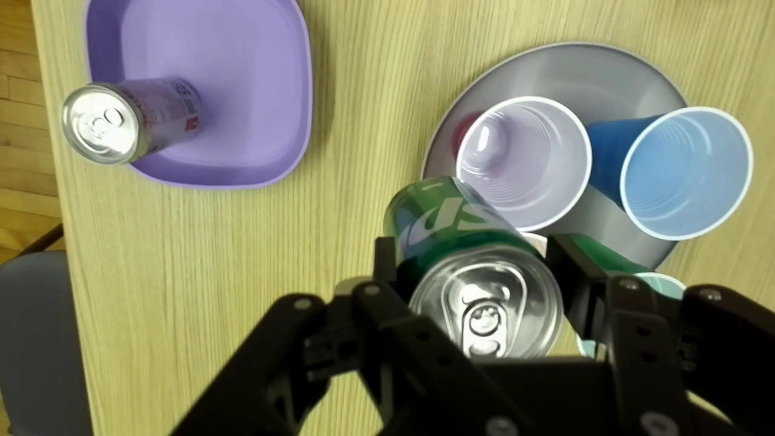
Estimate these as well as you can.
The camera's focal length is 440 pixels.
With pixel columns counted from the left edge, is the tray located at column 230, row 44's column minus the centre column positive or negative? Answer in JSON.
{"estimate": "negative"}
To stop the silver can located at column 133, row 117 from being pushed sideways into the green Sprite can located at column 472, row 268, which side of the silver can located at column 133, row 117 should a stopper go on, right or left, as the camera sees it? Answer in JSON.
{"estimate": "right"}
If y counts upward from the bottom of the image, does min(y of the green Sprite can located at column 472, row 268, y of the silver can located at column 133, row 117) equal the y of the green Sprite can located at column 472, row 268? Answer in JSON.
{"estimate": "yes"}
